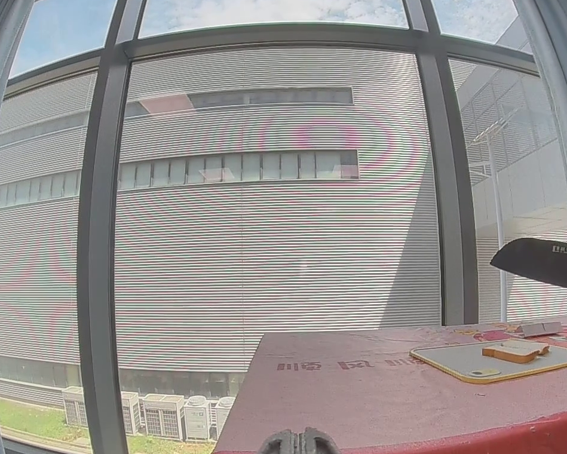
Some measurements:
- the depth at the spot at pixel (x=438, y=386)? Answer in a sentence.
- The spot at pixel (x=438, y=386) sits 31.0 cm from the camera.
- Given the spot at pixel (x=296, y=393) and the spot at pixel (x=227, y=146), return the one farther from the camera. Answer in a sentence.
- Of the spot at pixel (x=296, y=393) and the spot at pixel (x=227, y=146), the one sitting further away is the spot at pixel (x=227, y=146).
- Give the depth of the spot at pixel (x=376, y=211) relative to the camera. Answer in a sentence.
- From the lens, the spot at pixel (x=376, y=211) is about 122.8 cm away.
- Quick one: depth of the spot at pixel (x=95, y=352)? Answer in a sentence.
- The spot at pixel (x=95, y=352) is at a depth of 102.3 cm.
